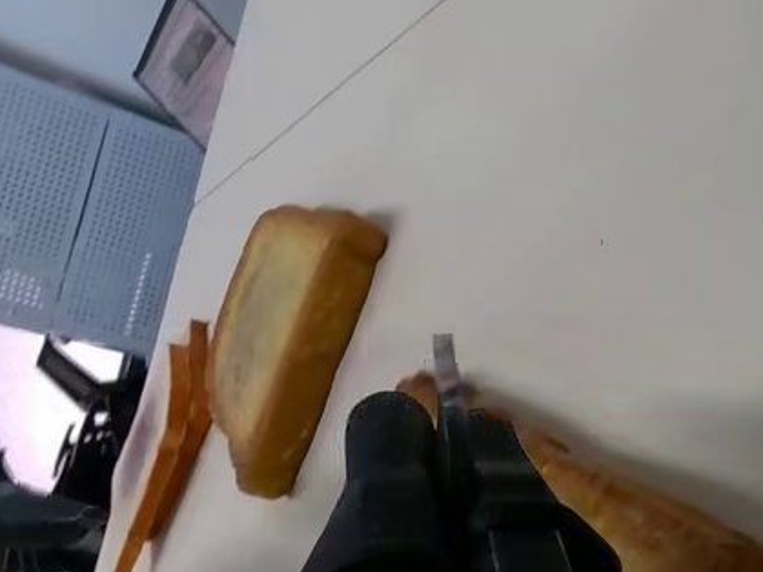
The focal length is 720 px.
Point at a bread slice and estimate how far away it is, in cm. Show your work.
Position in the image: (301, 283)
Edges: (233, 459), (329, 209)
Size in pixels = √((329 - 233)² + (459 - 209)²) = 268 px
Actual size ≈ 11.2 cm
Distance from the camera = focal length × actual size / size in pixels = 720 × 11.2 / 268 = 30.1 cm
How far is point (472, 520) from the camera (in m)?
0.072
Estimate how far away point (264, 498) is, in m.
0.310
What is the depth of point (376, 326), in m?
0.288
